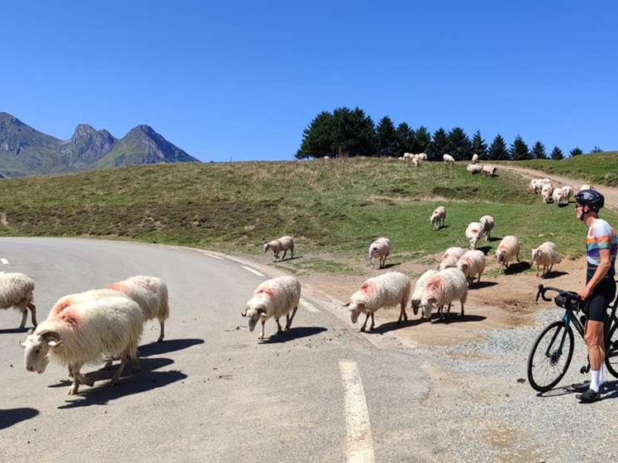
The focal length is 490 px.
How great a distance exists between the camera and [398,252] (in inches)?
1057

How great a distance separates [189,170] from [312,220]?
109ft

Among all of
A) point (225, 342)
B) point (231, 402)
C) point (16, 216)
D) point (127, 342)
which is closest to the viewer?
point (231, 402)

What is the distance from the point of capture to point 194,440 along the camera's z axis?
5.83 m

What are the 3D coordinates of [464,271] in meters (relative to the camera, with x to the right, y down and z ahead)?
(5.47, 1.39, 17.11)

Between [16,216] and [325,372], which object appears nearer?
[325,372]

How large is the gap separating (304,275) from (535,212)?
17454 mm

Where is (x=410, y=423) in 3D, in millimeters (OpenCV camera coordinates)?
(1207, 2292, 5830)

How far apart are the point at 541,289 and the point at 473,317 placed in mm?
6460

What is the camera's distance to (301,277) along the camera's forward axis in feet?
71.6

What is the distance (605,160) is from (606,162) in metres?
1.72

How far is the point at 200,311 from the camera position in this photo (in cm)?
1415

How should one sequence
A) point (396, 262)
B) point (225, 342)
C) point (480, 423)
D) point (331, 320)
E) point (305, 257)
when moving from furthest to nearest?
1. point (305, 257)
2. point (396, 262)
3. point (331, 320)
4. point (225, 342)
5. point (480, 423)

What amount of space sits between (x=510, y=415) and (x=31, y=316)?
12.1m

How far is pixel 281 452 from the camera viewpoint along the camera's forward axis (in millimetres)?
5319

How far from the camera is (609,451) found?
15.6 ft

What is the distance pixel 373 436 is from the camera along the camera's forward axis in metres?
5.57

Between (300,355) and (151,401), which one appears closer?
(151,401)

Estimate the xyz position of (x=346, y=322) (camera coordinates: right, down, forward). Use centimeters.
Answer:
(98, 236, 1274)

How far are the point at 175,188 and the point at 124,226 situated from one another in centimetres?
1479

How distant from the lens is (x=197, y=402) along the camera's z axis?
7.17 m

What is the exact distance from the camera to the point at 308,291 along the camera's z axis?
17.9 meters

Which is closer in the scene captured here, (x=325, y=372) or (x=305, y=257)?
(x=325, y=372)
